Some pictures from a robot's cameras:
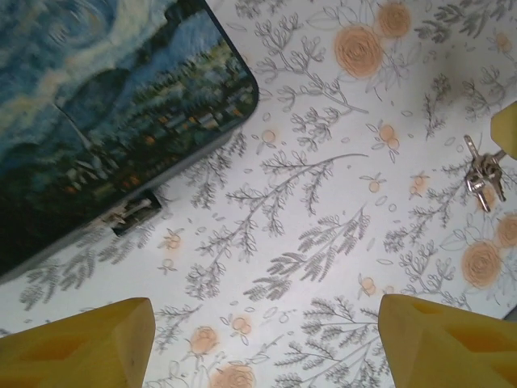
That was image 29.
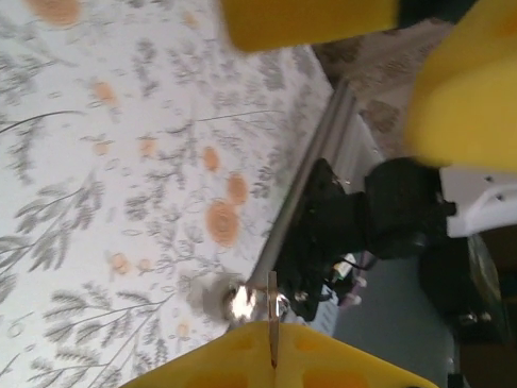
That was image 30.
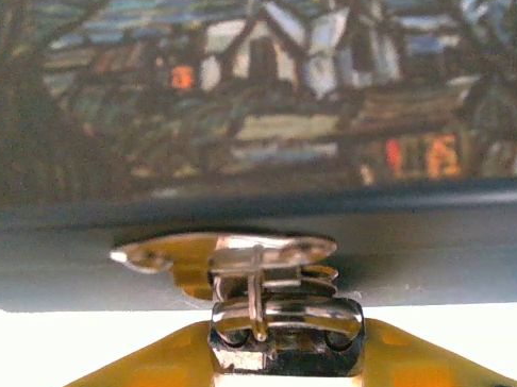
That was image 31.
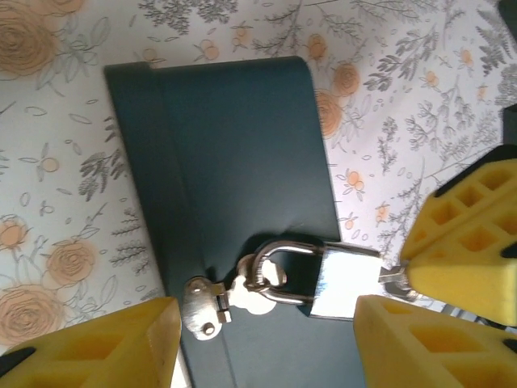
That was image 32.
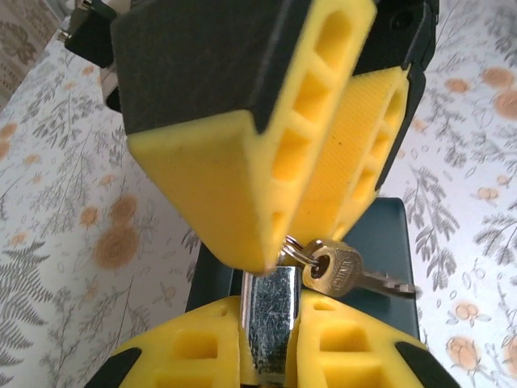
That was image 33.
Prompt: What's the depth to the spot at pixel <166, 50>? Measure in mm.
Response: Approx. 61 millimeters.

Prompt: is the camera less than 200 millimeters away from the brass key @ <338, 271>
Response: Yes.

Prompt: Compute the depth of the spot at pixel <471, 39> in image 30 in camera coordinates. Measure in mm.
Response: Approx. 49 millimeters.

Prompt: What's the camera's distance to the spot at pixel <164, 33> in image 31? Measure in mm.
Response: Approx. 62 millimeters.

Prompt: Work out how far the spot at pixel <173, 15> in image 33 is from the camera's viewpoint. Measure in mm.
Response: Approx. 61 millimeters.

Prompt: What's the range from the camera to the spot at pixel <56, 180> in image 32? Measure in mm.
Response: Approx. 201 millimeters.

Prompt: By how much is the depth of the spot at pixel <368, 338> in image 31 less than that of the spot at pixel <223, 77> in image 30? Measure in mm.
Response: 324 millimeters.

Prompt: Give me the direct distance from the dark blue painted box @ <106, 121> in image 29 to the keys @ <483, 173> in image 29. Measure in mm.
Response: Approx. 284 millimeters.

